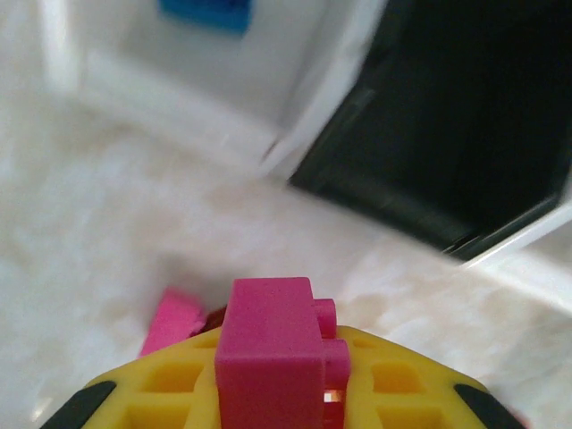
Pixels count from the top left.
the point at (29, 304)/the point at (61, 66) farther from lens: point at (29, 304)
shallower of the point at (81, 126) and the point at (331, 35): point at (331, 35)
Euclidean distance the point at (81, 126) to the point at (547, 106) (millimetres): 250
